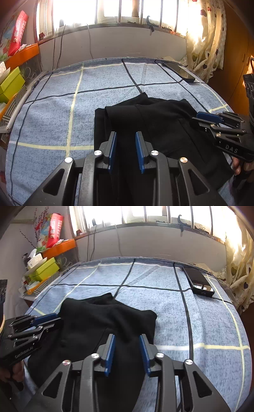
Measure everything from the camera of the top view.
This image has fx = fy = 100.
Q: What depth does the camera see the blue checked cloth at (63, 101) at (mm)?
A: 210
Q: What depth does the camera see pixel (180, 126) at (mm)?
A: 143
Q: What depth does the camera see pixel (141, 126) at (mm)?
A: 135
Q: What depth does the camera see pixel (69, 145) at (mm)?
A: 138
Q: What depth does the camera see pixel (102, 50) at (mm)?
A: 504
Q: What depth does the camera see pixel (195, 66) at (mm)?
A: 554
